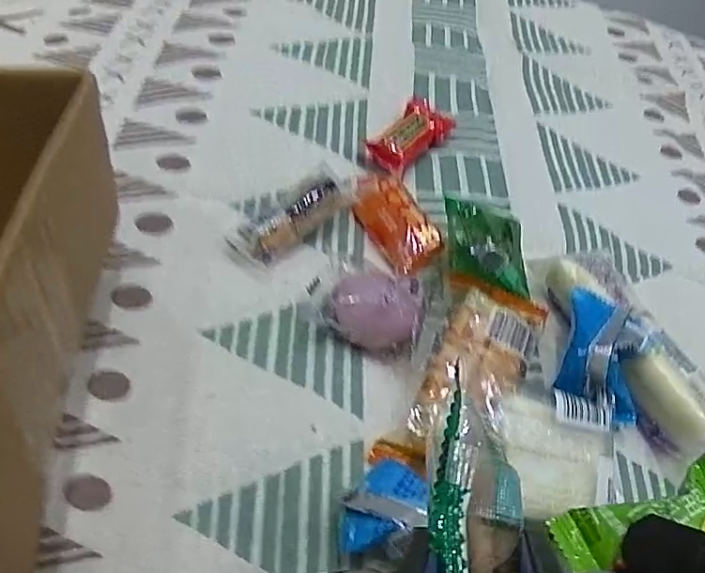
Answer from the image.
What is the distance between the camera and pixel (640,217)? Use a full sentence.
The camera sees pixel (640,217) at a depth of 41.1 centimeters.
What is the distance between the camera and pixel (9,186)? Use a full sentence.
The camera sees pixel (9,186) at a depth of 27.6 centimeters.
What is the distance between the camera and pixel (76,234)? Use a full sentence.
The camera sees pixel (76,234) at a depth of 24.1 centimeters.
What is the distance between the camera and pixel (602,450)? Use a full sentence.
The camera sees pixel (602,450) at a depth of 25.7 centimeters.
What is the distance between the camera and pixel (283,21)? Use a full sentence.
The camera sees pixel (283,21) at a depth of 49.2 centimeters.
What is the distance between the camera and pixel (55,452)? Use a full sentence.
The camera sees pixel (55,452) at a depth of 24.7 centimeters.
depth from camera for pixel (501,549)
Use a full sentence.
The distance between the lens and pixel (501,549) is 13.6 centimeters.
